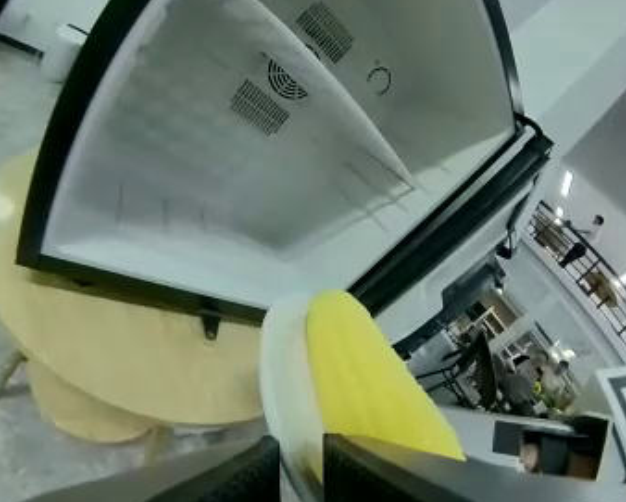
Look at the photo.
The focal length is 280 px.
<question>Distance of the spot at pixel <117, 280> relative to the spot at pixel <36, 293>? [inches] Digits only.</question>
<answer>3.3</answer>
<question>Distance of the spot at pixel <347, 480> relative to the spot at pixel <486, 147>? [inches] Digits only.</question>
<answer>16.9</answer>
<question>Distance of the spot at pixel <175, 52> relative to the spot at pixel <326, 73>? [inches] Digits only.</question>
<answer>8.4</answer>
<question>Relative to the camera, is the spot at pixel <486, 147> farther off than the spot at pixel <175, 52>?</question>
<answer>Yes</answer>
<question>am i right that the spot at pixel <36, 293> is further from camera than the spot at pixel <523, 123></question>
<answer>No</answer>
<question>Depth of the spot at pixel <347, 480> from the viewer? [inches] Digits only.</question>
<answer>2.9</answer>
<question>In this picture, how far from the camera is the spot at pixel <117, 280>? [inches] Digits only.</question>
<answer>9.5</answer>
